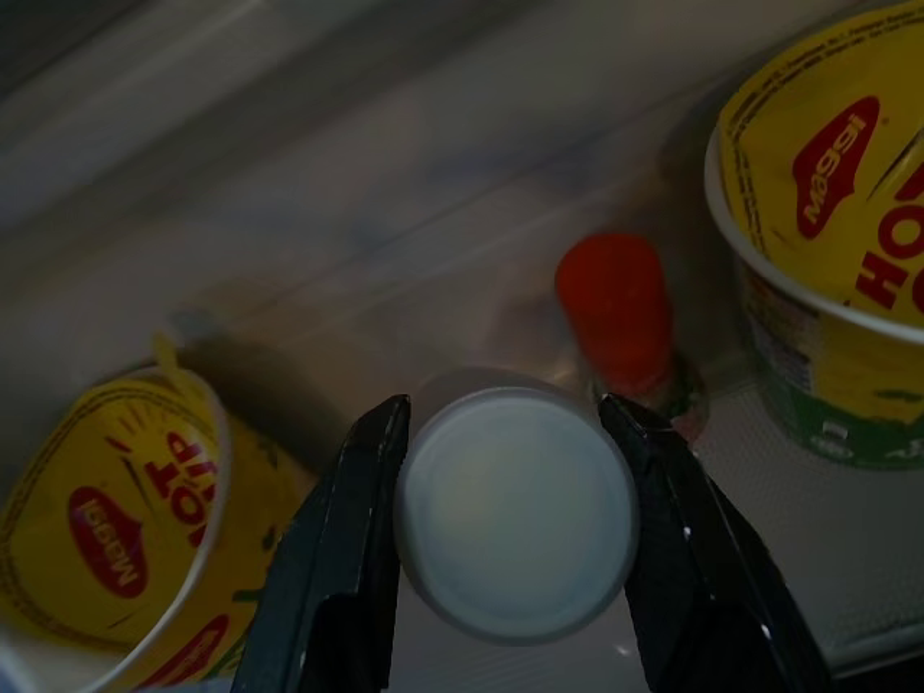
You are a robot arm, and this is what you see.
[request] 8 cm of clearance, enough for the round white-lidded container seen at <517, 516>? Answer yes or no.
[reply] Yes.
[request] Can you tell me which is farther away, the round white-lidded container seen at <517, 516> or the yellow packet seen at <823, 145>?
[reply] The yellow packet sits farther back.
